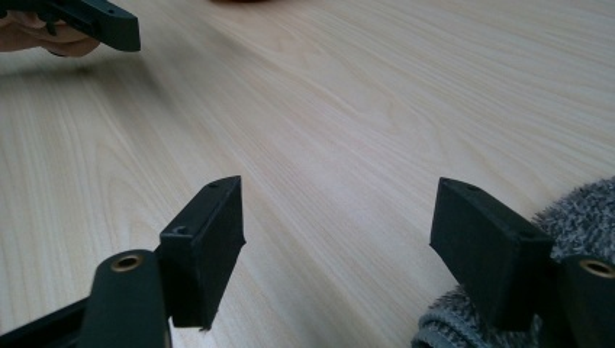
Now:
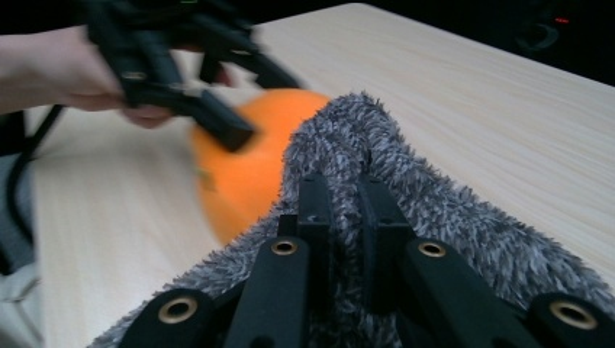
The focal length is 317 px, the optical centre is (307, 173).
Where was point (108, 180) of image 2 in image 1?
[61, 102]
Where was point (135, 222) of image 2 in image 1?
[90, 138]
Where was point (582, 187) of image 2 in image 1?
[579, 68]
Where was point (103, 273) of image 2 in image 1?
[55, 186]
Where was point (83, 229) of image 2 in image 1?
[34, 149]
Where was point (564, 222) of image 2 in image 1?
[557, 102]
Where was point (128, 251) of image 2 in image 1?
[82, 164]
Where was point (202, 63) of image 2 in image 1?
out of view
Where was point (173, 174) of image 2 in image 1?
[131, 91]
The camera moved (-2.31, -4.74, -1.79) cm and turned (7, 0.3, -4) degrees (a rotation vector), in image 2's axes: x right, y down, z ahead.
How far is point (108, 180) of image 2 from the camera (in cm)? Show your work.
Same point in image 1: (61, 102)
Lens distortion: small
With the camera's turn undone = (61, 102) rotated by (-7, -0.3, 4) degrees = (68, 125)
Disparity in y = 125 − 180 = -55 px
Pixels from centre = 125 − 173 = -48 px
Depth = (focal length × move down − pixels from centre × move ahead) ÷ disparity = (317 × (-4.74) − (-48) × (-1.79)) ÷ (-55) = (-1502.58 − 85.92) ÷ (-55) = -1588.5 ÷ (-55) = 28.9 cm
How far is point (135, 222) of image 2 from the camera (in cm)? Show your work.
Same point in image 1: (90, 138)
Lens distortion: small
With the camera's turn undone = (90, 138) rotated by (-7, -0.3, 4) degrees = (91, 162)
Disparity in y = 162 − 222 = -60 px
Pixels from centre = 162 − 173 = -11 px
Depth = (focal length × move down − pixels from centre × move ahead) ÷ disparity = (317 × (-4.74) − (-11) × (-1.79)) ÷ (-60) = (-1502.58 − 19.69) ÷ (-60) = -1522.27 ÷ (-60) = 25.4 cm
